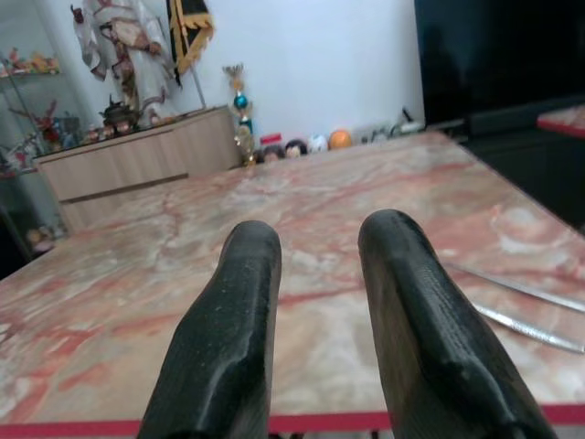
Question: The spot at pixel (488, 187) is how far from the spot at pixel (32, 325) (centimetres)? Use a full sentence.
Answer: Measured in 3D, the distance from the spot at pixel (32, 325) to the spot at pixel (488, 187) is 67.0 cm.

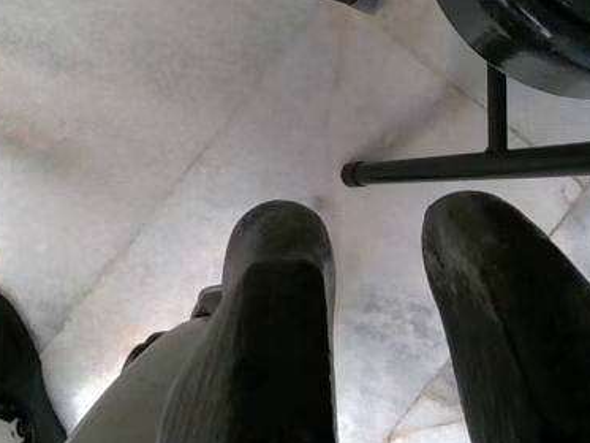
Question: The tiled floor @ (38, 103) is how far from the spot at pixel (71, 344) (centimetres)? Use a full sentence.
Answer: Measured in 3D, the distance from the spot at pixel (71, 344) to the tiled floor @ (38, 103) is 24.2 cm.

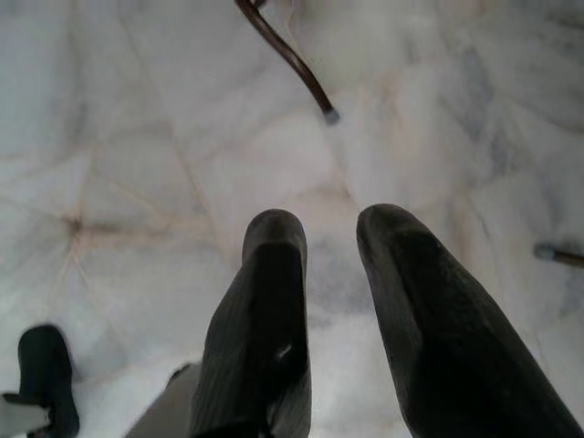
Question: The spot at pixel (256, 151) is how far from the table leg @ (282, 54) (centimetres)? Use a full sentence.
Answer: Measured in 3D, the distance from the table leg @ (282, 54) to the spot at pixel (256, 151) is 17.6 cm.

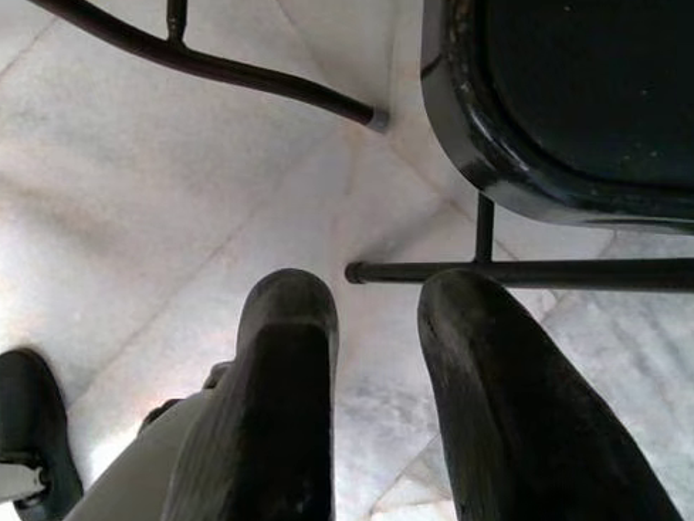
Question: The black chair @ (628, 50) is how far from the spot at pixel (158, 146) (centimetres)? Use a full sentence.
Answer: Measured in 3D, the distance from the spot at pixel (158, 146) to the black chair @ (628, 50) is 51.8 cm.

